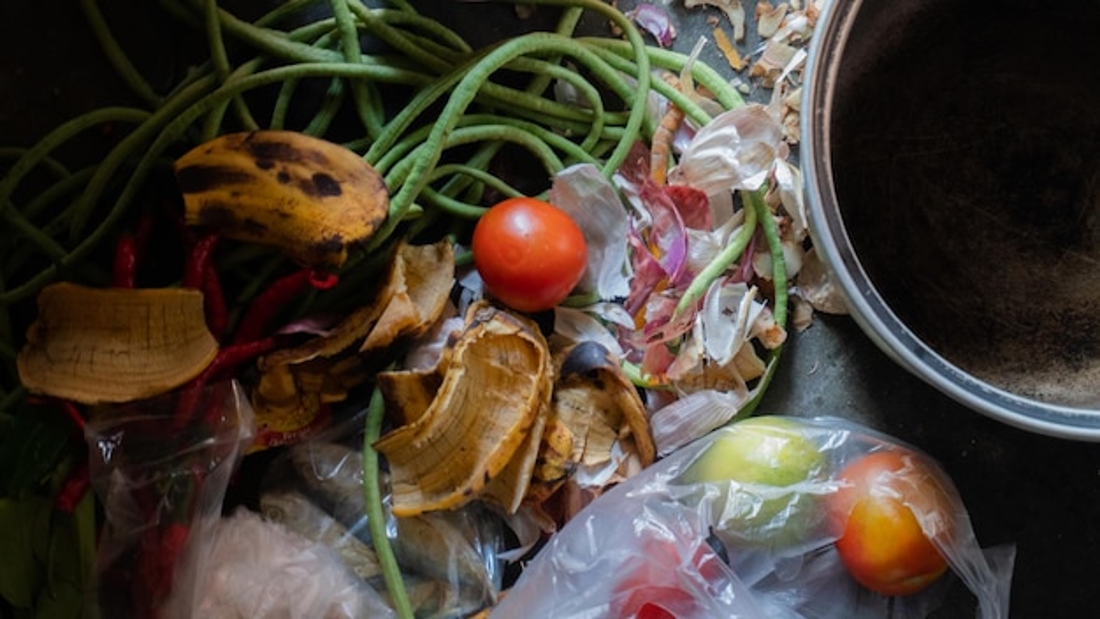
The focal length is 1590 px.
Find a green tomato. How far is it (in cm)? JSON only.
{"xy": [763, 480], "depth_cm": 73.0}
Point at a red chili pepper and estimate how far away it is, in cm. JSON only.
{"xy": [278, 301], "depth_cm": 72.8}
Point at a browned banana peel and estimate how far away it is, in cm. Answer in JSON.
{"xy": [283, 194], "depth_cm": 69.4}
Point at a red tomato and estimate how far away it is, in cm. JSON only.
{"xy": [888, 523], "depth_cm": 71.8}
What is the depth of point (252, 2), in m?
0.769
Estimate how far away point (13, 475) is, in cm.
70.5
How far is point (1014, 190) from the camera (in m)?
0.772
